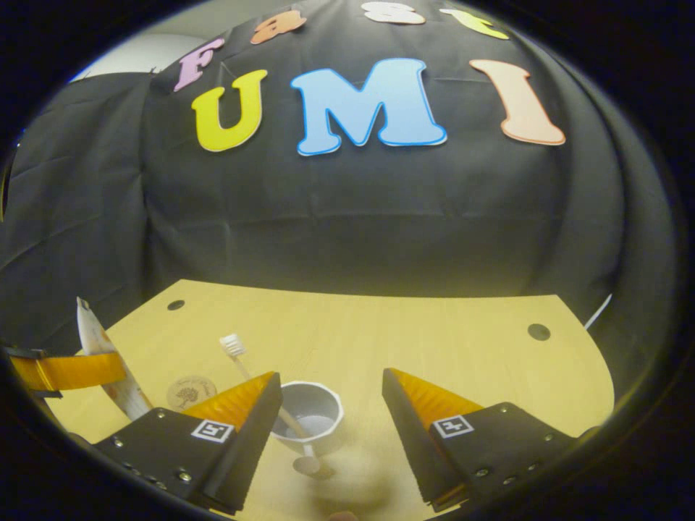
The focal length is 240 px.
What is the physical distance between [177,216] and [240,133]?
467 millimetres

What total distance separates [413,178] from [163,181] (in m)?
0.949

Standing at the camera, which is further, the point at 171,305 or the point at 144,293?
the point at 144,293

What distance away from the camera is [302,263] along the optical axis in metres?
0.650

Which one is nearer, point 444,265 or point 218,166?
point 444,265

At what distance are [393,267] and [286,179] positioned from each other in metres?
0.389

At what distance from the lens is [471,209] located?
468mm

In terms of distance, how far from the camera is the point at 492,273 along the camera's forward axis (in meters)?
0.496

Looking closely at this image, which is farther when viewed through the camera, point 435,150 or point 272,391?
point 435,150

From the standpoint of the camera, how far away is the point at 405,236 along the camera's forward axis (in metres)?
0.541

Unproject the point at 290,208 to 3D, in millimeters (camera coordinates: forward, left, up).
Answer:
(609, 153, 161)

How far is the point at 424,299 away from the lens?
1.673ft

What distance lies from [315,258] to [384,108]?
487 millimetres

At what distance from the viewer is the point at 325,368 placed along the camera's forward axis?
1.092 ft

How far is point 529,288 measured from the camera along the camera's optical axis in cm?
46.9

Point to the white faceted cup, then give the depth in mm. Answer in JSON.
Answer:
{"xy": [313, 416], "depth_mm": 222}

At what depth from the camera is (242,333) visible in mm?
420

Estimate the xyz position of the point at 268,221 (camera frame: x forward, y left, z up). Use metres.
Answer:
(0.641, 0.226, 0.129)

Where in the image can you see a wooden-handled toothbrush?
(231, 344)
